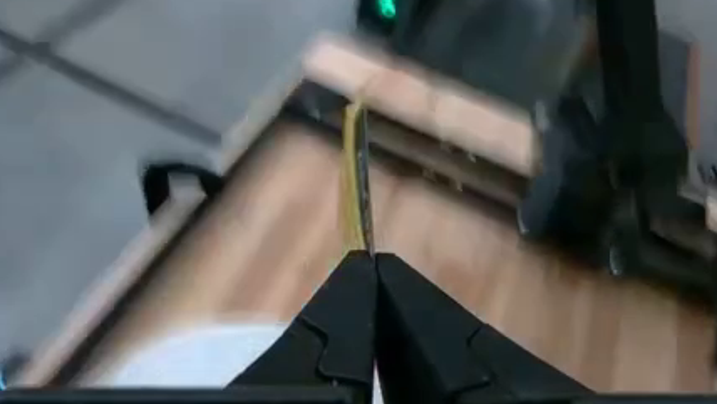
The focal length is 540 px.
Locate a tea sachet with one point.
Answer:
(357, 180)

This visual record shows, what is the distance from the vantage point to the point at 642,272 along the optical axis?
24.06 inches

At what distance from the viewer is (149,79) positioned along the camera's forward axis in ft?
5.765

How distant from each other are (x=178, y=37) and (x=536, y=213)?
5.414 feet

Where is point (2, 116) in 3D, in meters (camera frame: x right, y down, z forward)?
(-1.084, -0.260, 1.582)

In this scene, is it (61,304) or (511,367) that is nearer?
(511,367)

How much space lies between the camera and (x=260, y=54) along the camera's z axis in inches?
75.05

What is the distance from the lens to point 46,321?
4.111 ft

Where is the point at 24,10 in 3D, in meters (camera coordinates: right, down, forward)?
(-1.211, -0.692, 1.877)

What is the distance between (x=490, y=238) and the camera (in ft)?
1.981

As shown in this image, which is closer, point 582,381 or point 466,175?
point 582,381

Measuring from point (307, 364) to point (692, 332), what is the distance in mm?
634

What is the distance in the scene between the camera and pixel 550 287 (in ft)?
1.907

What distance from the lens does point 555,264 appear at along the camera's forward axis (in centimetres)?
59.9

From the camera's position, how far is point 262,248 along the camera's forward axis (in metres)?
0.554

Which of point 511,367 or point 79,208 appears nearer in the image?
point 511,367

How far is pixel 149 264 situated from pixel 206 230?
0.066m

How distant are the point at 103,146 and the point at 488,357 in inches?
67.05
